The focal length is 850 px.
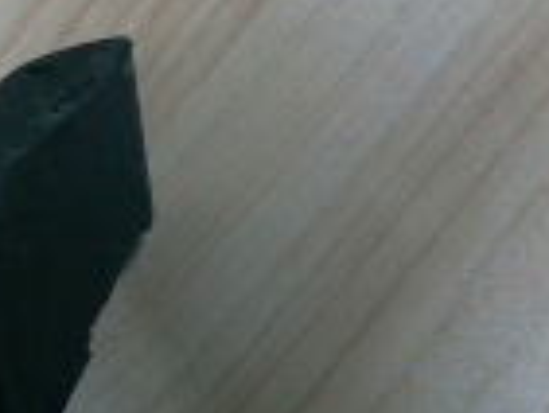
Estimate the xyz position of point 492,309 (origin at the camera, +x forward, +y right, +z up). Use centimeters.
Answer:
(9.8, 2.6, -1.2)

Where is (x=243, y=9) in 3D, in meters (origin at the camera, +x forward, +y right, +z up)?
(0.115, -0.004, 0.027)

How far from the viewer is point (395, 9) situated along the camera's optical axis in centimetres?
11.2

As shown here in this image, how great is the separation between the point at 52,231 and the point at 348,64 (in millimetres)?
47

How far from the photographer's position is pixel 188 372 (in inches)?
3.97

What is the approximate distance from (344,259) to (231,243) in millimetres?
14

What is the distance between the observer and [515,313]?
0.318 feet

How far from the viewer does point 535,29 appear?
4.25 inches

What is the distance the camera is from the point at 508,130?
0.342 feet

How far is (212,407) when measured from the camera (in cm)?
9.9

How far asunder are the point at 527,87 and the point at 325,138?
0.03 m

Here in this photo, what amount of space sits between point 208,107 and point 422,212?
0.101 ft

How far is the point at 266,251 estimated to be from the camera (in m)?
0.10

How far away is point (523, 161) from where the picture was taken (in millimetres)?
102

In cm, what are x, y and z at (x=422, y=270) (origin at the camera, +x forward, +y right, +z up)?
(10.0, 1.8, -0.8)

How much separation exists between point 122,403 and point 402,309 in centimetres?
3.3

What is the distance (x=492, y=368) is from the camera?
96 mm
